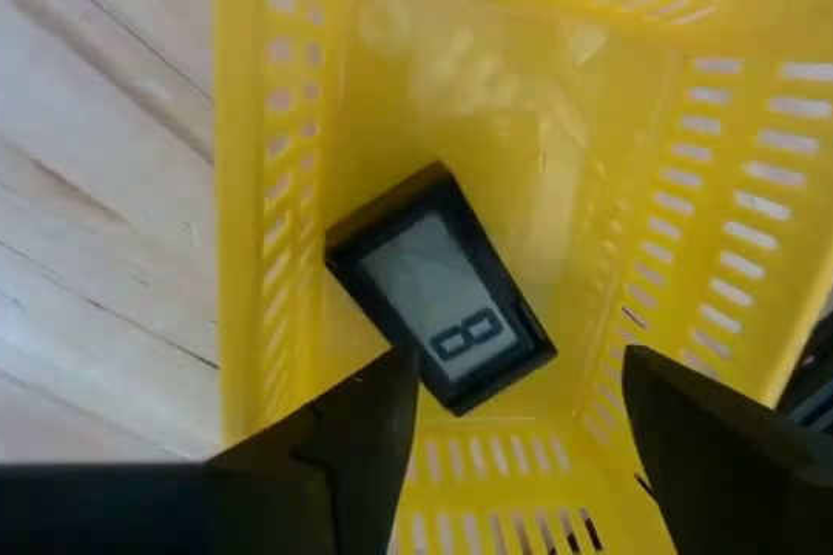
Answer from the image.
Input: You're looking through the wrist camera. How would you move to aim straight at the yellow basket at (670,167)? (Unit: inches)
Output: Jog 1.7in to the right and 1.4in up.
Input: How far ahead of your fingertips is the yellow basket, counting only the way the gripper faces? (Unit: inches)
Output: The yellow basket: 1.7in.
